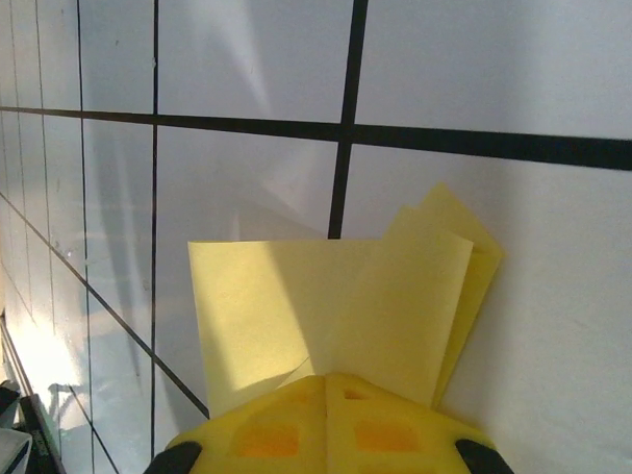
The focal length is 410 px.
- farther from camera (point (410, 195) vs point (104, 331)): point (104, 331)
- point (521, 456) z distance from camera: 0.066m
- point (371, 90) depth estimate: 0.082m
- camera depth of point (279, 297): 0.099m
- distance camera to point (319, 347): 0.092m
